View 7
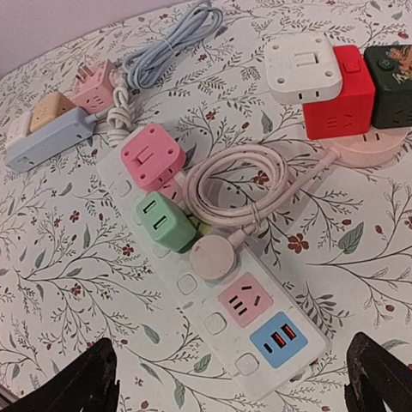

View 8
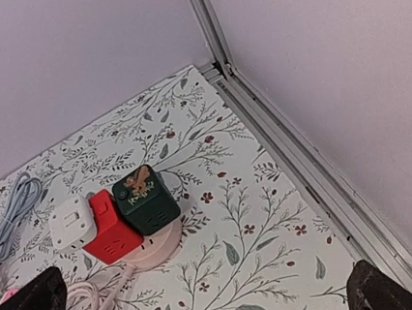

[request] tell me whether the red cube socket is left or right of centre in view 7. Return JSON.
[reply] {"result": "right"}
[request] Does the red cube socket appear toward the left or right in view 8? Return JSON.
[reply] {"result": "left"}
